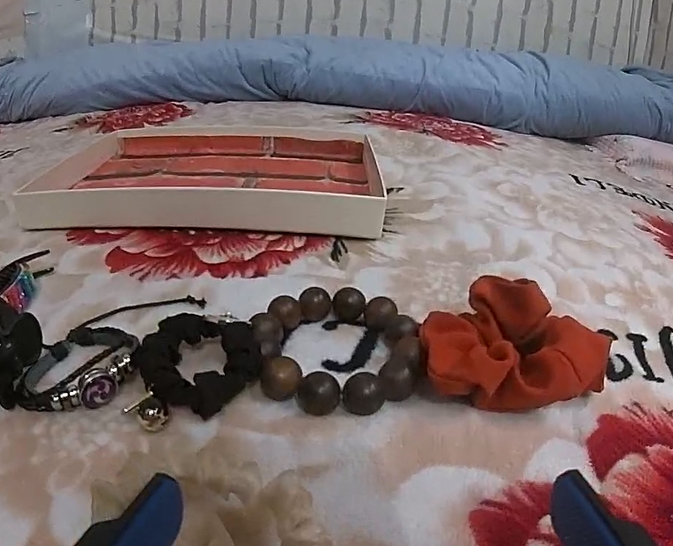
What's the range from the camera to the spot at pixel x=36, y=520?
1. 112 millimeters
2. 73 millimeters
1
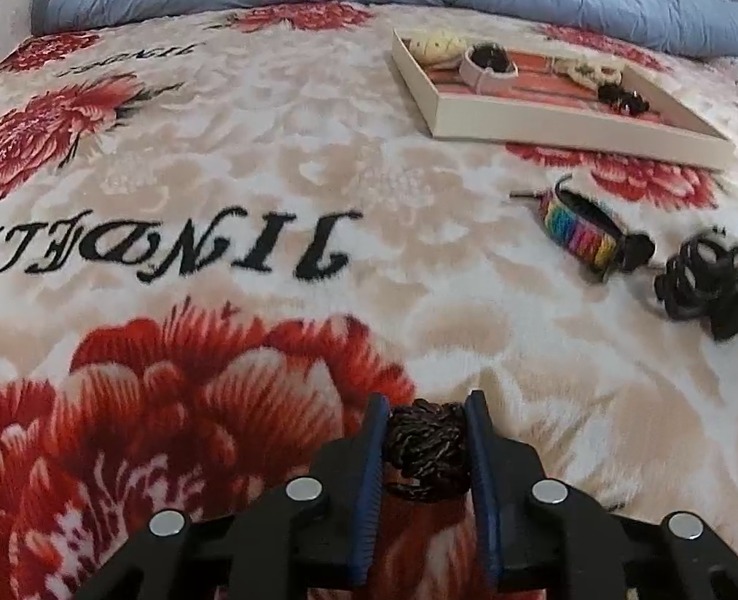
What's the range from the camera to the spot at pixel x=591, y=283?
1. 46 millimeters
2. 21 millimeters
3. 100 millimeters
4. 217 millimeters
4
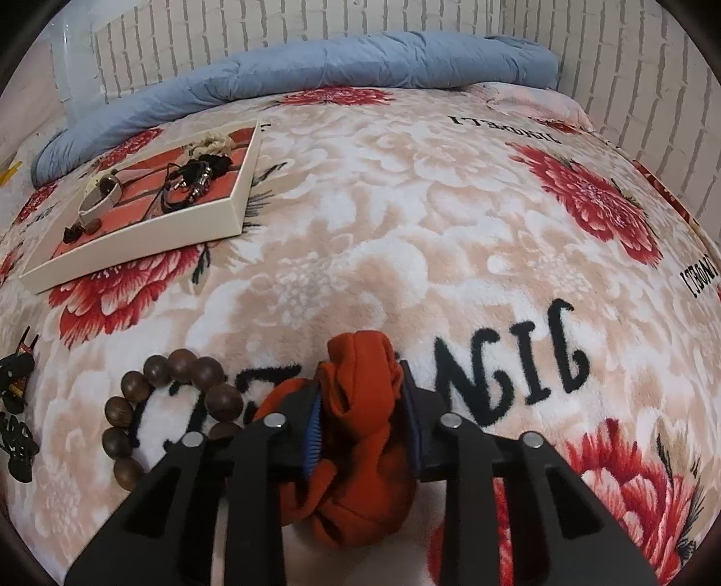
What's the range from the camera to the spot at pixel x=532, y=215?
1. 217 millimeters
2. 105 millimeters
1
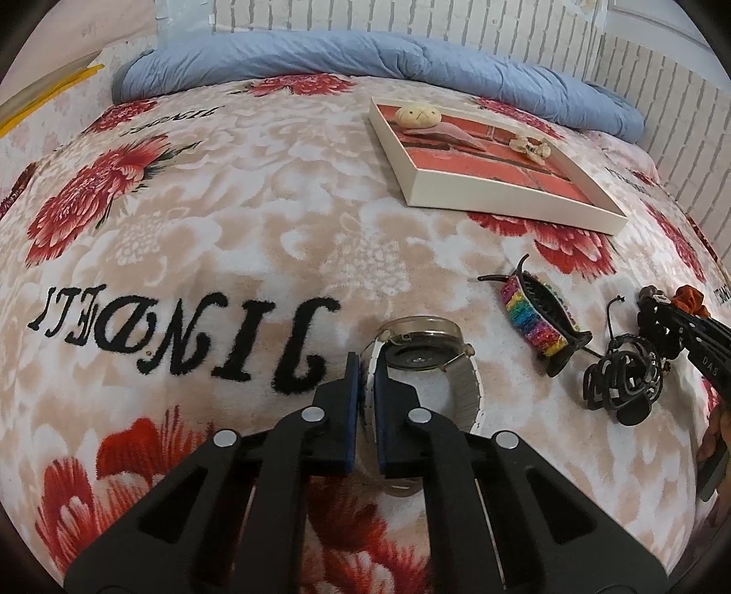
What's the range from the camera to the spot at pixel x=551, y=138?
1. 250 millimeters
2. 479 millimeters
2
